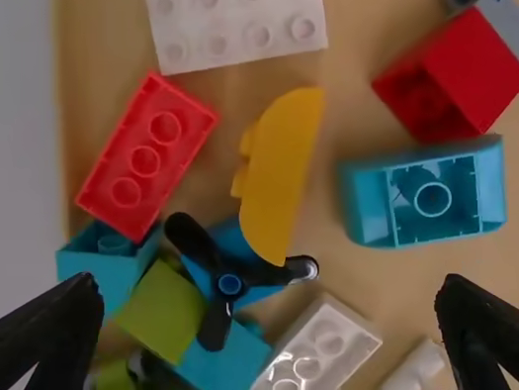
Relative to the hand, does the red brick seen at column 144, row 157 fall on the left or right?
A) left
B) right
A)
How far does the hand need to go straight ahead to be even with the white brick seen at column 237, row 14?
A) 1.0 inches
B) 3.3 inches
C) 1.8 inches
B)
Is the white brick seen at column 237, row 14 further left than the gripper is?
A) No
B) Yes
B)
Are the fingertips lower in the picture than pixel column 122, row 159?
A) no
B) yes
B)
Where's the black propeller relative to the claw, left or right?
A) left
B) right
A)
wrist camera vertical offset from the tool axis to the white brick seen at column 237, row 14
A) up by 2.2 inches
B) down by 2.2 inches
A)
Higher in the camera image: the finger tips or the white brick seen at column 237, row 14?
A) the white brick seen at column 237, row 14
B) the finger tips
A)
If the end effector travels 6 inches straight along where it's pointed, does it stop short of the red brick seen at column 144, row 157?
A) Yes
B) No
B)
